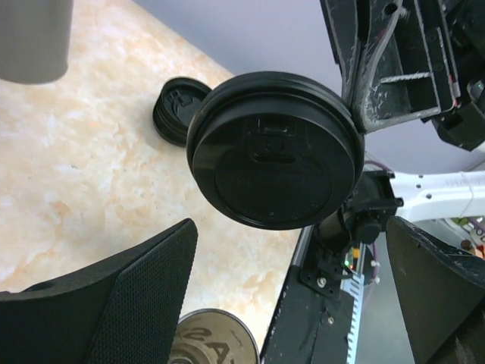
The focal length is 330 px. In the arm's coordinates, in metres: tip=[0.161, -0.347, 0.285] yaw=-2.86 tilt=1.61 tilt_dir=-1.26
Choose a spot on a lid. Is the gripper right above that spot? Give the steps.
Lid: at (276, 147)
Spot straight below the gripper: (152, 363)
Error right in the image ~ -0.020 m, after correcting for the viewing angle (in raw pixels, the point is right of the landing spot)
Error up in the image ~ 0.020 m
Image right, in the arm's axes = (cos(yaw), sin(yaw)) = (cos(-2.86), sin(-2.86)) = (-0.961, -0.278)
Image up, in the arm's axes = (-sin(yaw), cos(yaw)) = (0.278, -0.961)
Move = error right * image right + error up * image up = -0.020 * (-0.961, -0.278) + 0.020 * (0.278, -0.961) = (0.025, -0.014) m
Target = tip + move = (0.161, -0.347) + (0.025, -0.014) = (0.186, -0.361) m
Distance to move = sqrt(0.025**2 + (-0.014)**2) = 0.029 m
Lined up (within 0.02 m)? 0.029 >= 0.02, so no
